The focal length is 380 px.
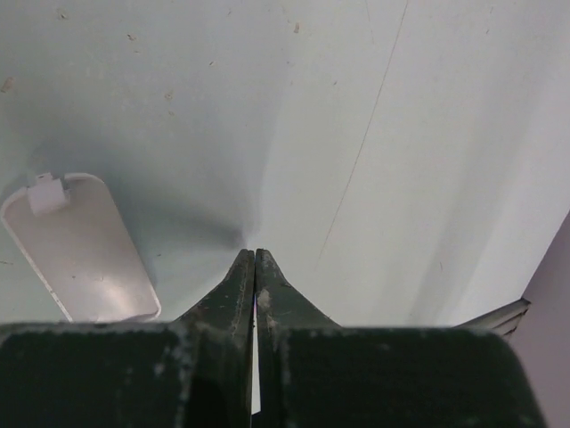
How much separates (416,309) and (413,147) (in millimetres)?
152

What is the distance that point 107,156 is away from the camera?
4.13 inches

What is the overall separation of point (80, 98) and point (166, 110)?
2.4 centimetres

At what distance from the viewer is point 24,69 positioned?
84 millimetres

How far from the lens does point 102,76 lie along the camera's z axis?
9.6 cm

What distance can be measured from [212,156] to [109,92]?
3.9cm

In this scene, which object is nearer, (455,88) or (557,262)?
(455,88)

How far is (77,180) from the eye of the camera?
0.335 ft

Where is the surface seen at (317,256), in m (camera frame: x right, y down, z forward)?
(0.016, 0.021, 0.191)

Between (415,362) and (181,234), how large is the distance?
11.0cm

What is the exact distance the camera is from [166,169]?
4.66 inches

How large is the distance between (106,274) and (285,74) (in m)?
0.090

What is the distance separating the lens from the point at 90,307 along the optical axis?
4.74 inches

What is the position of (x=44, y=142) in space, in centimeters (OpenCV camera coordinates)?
(-6.1, -1.8, 9.3)

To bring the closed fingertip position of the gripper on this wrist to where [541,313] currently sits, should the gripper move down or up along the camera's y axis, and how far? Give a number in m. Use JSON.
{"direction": "down", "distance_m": 0.117}

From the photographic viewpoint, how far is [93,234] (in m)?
0.111

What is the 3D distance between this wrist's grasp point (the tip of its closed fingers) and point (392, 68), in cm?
10.1

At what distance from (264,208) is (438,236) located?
168 millimetres

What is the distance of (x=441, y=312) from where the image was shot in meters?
0.347

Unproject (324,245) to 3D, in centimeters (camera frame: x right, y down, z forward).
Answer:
(1.9, 1.6, 19.1)

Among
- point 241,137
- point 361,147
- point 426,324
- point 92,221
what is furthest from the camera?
point 426,324

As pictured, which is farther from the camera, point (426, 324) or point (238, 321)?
point (426, 324)

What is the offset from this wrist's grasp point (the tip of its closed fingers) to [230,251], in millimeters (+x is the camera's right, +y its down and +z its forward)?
(-10, -3, 2)

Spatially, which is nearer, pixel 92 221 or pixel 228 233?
pixel 92 221

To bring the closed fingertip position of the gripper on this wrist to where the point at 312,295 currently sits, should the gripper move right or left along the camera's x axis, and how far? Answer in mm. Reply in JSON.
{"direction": "right", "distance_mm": 26}

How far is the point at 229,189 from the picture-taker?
0.138 metres

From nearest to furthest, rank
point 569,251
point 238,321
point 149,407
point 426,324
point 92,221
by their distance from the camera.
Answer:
point 149,407
point 238,321
point 92,221
point 426,324
point 569,251
